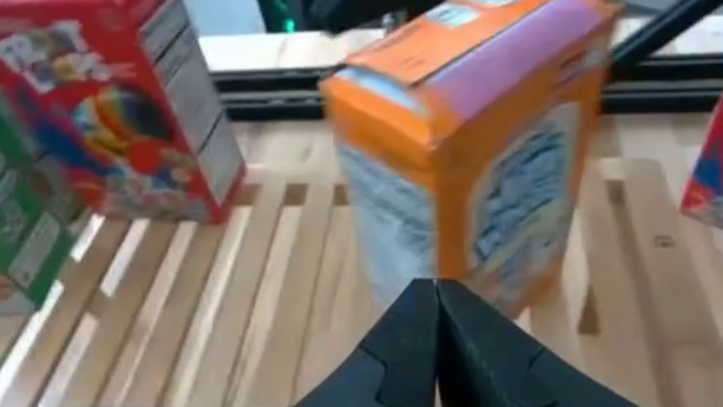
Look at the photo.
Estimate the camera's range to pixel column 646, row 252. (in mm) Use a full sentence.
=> The z-distance from the camera to pixel column 646, row 252 is 229 mm.
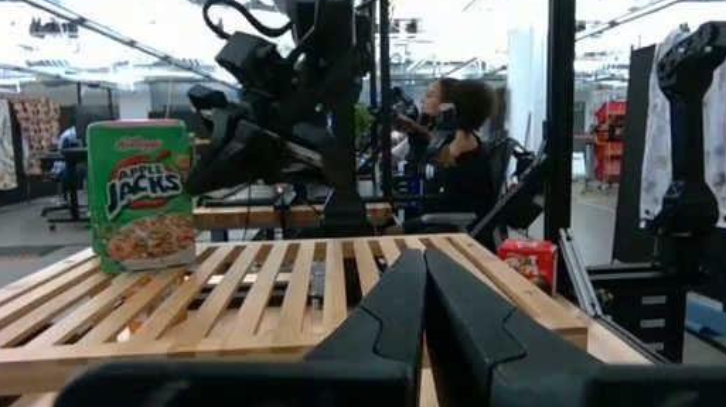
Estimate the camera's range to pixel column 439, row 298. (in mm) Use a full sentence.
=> The z-distance from the camera to pixel column 439, row 298 is 84 mm.
